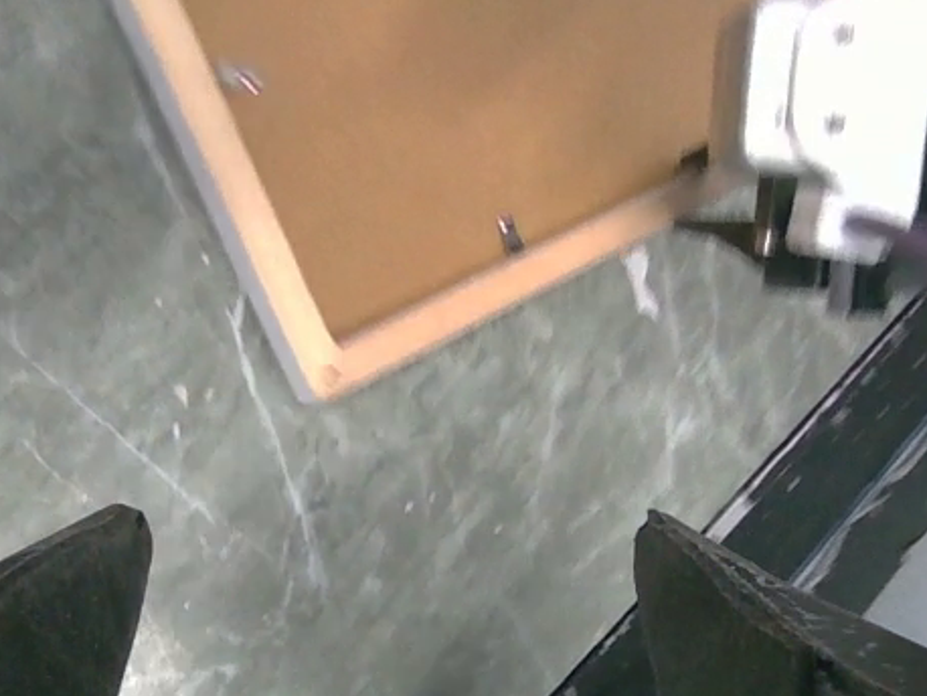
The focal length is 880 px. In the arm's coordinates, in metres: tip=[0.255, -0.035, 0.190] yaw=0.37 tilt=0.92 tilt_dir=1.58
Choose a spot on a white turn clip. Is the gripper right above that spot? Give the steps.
White turn clip: at (838, 77)
Spot straight below the gripper: (189, 440)
Gap right in the image ≈ 0.117 m
Gap up in the image ≈ 0.096 m
Image right, in the arm's axes = (cos(yaw), sin(yaw)) = (cos(0.37), sin(0.37)) = (0.932, 0.362)
Image up, in the arm's axes = (-sin(yaw), cos(yaw)) = (-0.362, 0.932)
Move = gap right * image right + gap up * image up = 0.117 * (0.932, 0.362) + 0.096 * (-0.362, 0.932) = (0.074, 0.132) m
Goal = tip + move = (0.255, -0.035) + (0.074, 0.132) = (0.329, 0.097) m
Length of the move = sqrt(0.074^2 + 0.132^2) = 0.151 m
Lined up (within 0.02 m)? 0.151 >= 0.02, so no
